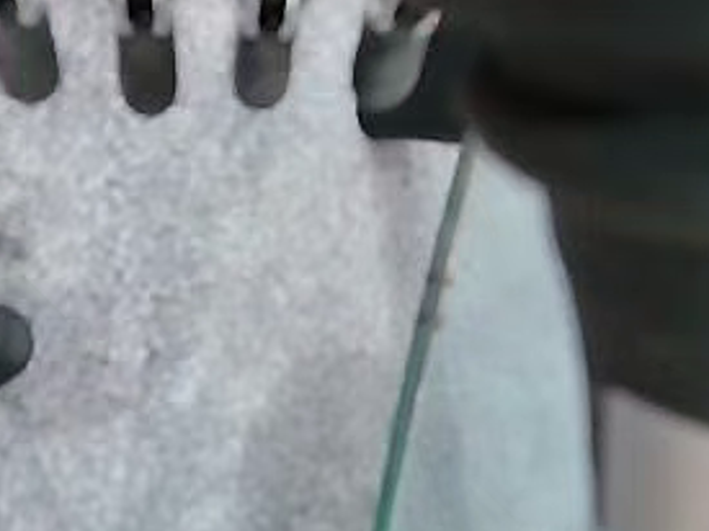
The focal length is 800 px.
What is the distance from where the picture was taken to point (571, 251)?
0.218 ft

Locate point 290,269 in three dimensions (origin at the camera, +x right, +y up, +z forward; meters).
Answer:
(-0.058, -0.004, 0.716)

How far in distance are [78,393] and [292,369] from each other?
18.8cm

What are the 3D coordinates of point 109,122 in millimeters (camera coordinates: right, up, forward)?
(-206, 121, 659)

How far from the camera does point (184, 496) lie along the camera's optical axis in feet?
2.16

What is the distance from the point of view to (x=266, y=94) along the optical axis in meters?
0.18

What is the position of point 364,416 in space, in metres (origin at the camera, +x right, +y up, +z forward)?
(0.008, -0.137, 0.737)

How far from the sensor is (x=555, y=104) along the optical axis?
5.9cm

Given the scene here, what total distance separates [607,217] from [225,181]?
0.65 meters

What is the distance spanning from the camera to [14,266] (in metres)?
0.62

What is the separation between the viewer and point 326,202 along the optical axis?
2.415 ft

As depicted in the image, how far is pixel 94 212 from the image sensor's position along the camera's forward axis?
646 millimetres

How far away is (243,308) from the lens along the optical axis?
694mm

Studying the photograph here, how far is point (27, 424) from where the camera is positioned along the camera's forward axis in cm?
60.8

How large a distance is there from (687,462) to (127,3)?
0.12 metres

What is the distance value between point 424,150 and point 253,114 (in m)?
0.17
